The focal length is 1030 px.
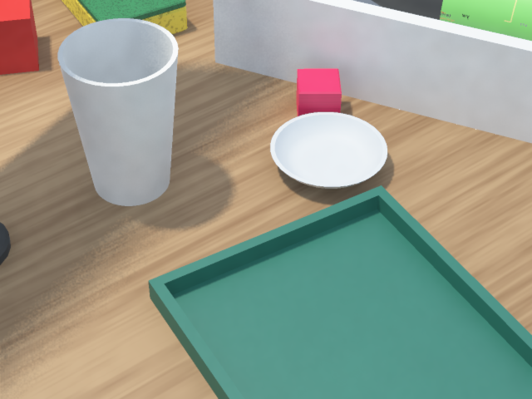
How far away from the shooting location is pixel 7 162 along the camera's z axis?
2.343 ft

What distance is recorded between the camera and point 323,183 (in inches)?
27.34

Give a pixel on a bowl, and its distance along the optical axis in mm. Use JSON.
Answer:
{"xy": [328, 150], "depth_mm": 720}

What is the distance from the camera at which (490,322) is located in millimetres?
603

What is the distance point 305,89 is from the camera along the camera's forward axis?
729 mm

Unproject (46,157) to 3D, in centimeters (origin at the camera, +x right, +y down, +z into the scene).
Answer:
(-15.3, -2.9, 71.8)

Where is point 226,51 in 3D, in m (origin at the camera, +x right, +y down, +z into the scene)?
(-0.030, -0.115, 0.793)

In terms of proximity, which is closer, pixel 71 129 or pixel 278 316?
pixel 278 316

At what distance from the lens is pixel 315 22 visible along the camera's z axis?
2.435ft

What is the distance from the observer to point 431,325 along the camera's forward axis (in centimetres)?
60.4

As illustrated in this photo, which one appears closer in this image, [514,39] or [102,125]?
[102,125]

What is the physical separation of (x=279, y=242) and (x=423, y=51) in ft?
0.600

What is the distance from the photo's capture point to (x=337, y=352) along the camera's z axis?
1.931ft

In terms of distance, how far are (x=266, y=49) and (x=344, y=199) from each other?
0.153 m

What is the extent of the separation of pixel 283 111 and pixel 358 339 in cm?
22.3

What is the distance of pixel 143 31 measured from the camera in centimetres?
65.6

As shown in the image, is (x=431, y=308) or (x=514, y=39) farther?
(x=514, y=39)

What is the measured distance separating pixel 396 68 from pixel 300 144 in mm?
90
